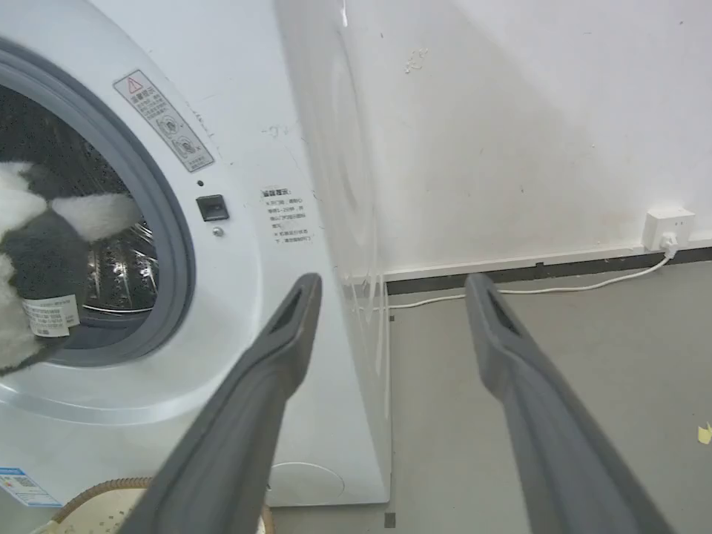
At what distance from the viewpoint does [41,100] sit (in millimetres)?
308

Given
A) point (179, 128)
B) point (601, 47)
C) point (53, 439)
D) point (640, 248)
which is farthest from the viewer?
point (640, 248)

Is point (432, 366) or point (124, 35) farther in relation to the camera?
point (432, 366)

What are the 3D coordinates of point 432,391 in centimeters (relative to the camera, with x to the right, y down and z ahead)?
(15.2, 24.8, 70.1)

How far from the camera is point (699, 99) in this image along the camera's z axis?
2.413 ft

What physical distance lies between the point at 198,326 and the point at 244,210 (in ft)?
0.529

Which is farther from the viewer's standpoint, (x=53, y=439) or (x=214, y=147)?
(x=53, y=439)

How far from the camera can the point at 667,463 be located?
49.5 cm

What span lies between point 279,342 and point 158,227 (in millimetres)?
308

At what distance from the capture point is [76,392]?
0.469 metres

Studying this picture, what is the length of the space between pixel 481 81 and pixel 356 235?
0.494m

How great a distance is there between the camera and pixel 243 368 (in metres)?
0.084

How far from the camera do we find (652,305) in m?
0.785

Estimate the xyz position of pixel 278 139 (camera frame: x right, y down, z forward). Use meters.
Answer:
(-0.058, -0.095, 0.286)

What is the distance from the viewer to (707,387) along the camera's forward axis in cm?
58.6

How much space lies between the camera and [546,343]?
0.749 meters

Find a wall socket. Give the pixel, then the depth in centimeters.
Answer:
(665,225), 85.1 centimeters

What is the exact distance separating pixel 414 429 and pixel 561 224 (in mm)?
609
